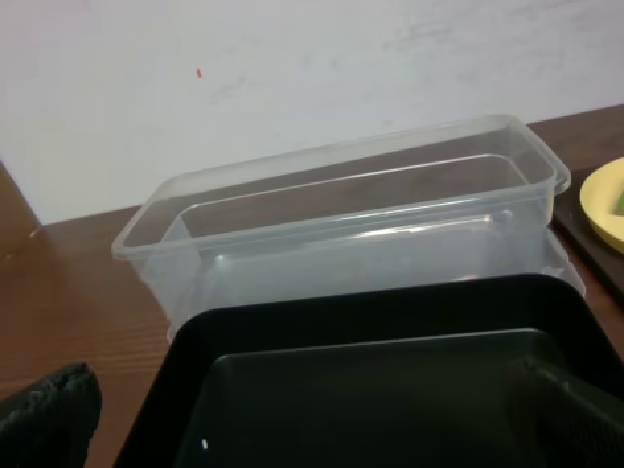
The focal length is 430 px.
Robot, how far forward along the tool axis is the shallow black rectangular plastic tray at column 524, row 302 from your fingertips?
about 0.162 m
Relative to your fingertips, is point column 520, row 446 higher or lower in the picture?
lower
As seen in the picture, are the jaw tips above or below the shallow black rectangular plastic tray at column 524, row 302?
below
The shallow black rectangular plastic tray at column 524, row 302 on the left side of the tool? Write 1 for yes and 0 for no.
0
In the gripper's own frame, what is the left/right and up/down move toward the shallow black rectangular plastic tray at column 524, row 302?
0.150 m right, then 0.094 m down
